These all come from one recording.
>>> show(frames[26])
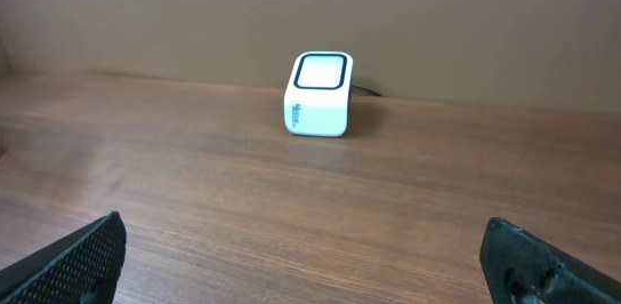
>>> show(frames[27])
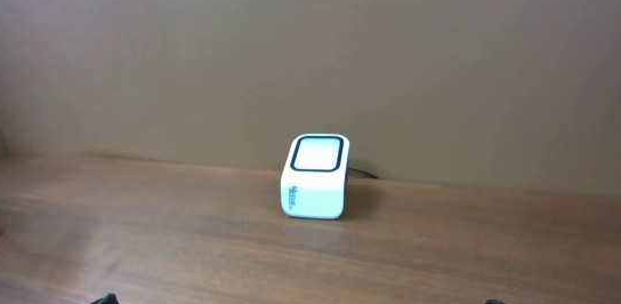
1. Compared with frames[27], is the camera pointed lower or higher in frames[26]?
Lower.
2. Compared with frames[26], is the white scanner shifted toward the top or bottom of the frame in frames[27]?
Bottom.
